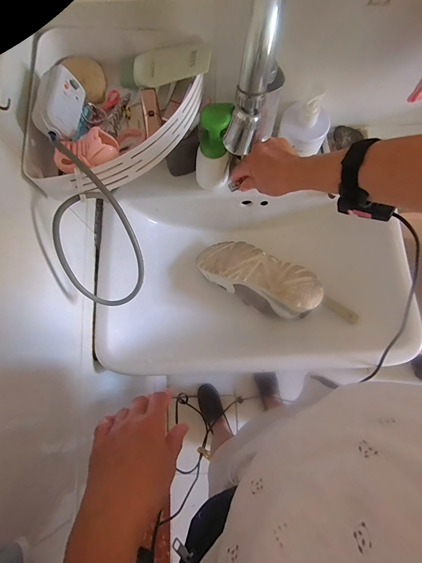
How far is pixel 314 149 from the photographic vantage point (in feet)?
1.67

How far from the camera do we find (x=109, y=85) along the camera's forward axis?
1.382ft

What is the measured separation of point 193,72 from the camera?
0.38 meters

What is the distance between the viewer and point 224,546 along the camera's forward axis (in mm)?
274

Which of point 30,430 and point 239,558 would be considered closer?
point 239,558

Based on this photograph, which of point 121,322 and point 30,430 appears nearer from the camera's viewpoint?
point 30,430

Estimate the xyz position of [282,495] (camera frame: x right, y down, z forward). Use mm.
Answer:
(67, 201, 272)

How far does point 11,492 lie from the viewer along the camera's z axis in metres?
0.36

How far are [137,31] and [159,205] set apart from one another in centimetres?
29.1

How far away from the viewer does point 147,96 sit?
0.40 metres

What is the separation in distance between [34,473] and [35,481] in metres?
0.01

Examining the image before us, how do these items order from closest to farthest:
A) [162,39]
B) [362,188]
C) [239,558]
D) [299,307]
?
[239,558]
[362,188]
[162,39]
[299,307]

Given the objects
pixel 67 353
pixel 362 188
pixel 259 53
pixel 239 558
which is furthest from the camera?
pixel 67 353

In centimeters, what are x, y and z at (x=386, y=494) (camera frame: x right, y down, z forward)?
(12.6, 15.3, 20.9)

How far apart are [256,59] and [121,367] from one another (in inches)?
19.35

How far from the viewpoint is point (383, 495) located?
210mm

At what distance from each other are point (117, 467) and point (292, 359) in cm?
44.5

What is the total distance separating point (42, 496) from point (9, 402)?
6.17 inches

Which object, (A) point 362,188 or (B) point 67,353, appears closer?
(A) point 362,188

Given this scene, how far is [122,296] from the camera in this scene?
0.54 m

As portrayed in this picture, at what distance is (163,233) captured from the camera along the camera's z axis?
2.109ft

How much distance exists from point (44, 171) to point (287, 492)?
459mm

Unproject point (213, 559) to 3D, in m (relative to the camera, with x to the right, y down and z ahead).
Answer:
(0.003, 0.262, 0.272)
